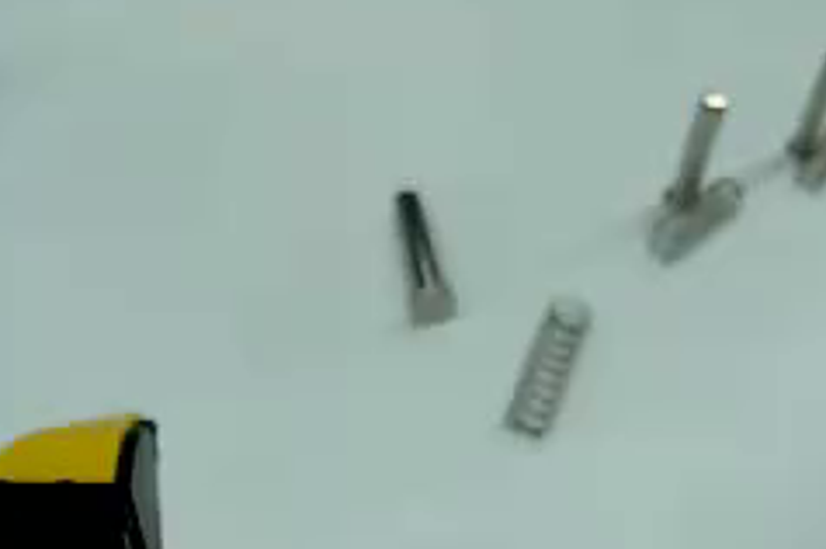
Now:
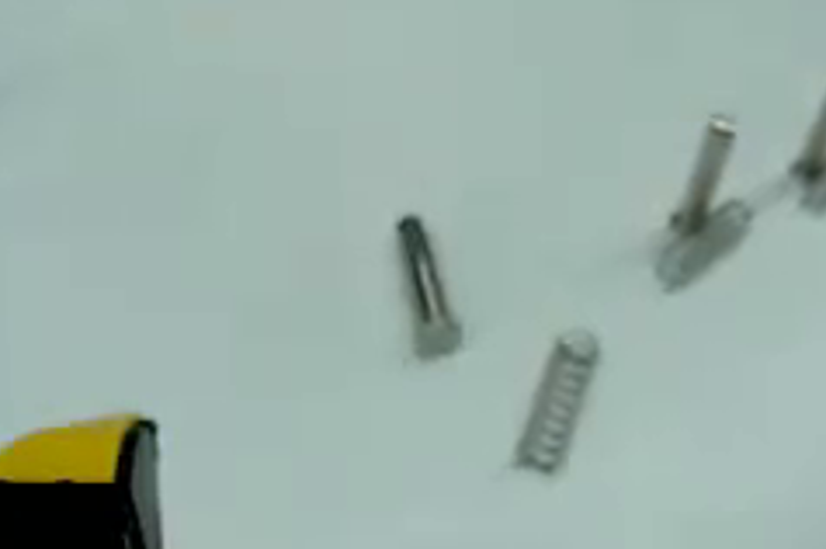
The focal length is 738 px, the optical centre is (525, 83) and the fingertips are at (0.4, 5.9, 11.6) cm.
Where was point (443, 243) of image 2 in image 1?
[438, 215]
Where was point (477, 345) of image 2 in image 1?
[470, 313]
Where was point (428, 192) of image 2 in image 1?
[423, 170]
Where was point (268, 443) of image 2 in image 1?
[264, 411]
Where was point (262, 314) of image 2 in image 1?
[260, 287]
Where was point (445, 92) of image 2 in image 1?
[443, 75]
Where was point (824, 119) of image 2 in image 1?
[816, 100]
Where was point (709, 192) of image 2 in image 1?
[701, 169]
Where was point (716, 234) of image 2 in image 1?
[709, 210]
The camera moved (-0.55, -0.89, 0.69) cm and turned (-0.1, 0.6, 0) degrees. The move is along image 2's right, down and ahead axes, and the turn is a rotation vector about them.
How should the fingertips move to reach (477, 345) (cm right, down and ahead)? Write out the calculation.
In image 1: (470, 313)
Lens distortion: too large to triangulate
Estimated depth ~ 25.0 cm
Right of the camera ~ -1.7 cm
Down from the camera ~ 9.3 cm
Offset = (right, down, depth) - fingertips = (-1.7, 9.3, 25.0) - (0.4, 5.9, 11.6) = (-2.1, 3.4, 13.4) cm
Between the fingers? no
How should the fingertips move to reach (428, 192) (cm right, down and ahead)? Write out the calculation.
In image 1: (423, 170)
Lens distortion: small
With the camera's turn undone = (423, 170) rotated by (0.1, -0.6, 0) degrees = (415, 169)
Shift in y = 169 - 192 = -23 px
Pixels from centre = 169 - 83 = 86 px
Depth = (focal length * move down - pixels from centre * move ahead) / shift = (738 * (-0.89) - 86 * 0.69) / (-23) = (-656.82 - 59.34) / (-23) = -716.16 / (-23) = 31.1 cm
Right of the camera = (x - centre x) * depth / focal length = (428 - 525) * 31.1 / 738 = -4.1 cm
Down from the camera = (y - centre y) * depth / focal length = (192 - 83) * 31.1 / 738 = 4.6 cm
Offset = (right, down, depth) - fingertips = (-4.1, 4.6, 31.1) - (0.4, 5.9, 11.6) = (-4.5, -1.3, 19.5) cm
Between the fingers? no
